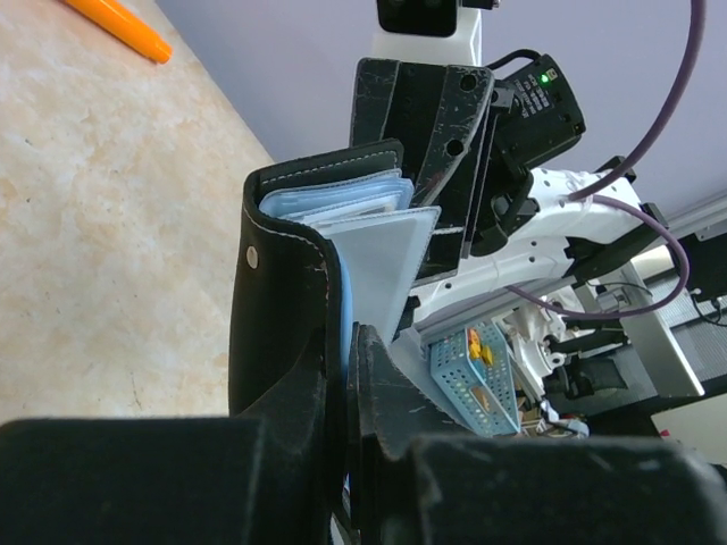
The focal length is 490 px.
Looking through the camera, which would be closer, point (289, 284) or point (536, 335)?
point (289, 284)

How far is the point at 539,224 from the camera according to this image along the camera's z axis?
43.6 centimetres

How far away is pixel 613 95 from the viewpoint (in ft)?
2.344

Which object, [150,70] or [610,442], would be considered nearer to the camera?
[610,442]

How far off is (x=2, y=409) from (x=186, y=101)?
0.462m

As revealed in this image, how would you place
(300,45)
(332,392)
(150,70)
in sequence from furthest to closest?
(300,45) > (150,70) > (332,392)

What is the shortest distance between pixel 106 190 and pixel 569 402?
4.329 meters

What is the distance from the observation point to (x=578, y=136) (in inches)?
12.18

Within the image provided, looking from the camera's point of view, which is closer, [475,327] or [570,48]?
[570,48]

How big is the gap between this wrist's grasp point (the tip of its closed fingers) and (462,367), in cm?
78.6

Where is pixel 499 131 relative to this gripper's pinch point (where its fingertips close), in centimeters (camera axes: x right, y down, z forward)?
(8.9, -10.7, 15.8)

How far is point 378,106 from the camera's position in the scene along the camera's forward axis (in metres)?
0.236

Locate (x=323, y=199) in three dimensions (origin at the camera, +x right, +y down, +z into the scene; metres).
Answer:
(-0.013, -0.023, 0.154)

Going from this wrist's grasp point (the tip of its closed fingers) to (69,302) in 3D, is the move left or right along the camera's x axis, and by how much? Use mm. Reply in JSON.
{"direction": "left", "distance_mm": 224}

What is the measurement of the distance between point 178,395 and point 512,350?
3.929 feet

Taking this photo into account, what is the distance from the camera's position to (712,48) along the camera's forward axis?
2.194ft

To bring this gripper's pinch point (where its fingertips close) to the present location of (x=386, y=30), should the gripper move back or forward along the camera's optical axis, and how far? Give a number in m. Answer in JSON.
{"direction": "forward", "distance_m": 0.103}

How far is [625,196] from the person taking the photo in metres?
0.493

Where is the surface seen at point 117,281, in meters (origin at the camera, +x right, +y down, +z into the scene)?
(-0.215, 0.007, 0.421)

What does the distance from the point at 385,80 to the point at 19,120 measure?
0.348m

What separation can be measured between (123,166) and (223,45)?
359 millimetres

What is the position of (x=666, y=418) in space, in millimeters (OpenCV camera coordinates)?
(2453, 1184, 4024)

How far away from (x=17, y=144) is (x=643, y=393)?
4.444 meters

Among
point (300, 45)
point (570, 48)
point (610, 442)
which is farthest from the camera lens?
point (300, 45)

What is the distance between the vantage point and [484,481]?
0.119ft

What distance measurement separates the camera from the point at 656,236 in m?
0.507

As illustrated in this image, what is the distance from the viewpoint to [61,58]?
47.8cm
